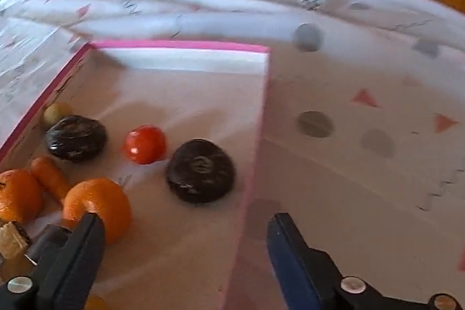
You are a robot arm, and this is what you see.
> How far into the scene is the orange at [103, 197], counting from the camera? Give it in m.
About 0.187 m from the camera.
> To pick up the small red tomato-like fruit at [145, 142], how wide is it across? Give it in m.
Looks like 0.030 m.
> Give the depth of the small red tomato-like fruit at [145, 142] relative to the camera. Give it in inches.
Somewhere near 9.1 in.
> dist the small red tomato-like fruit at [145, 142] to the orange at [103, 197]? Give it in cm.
5.7 cm
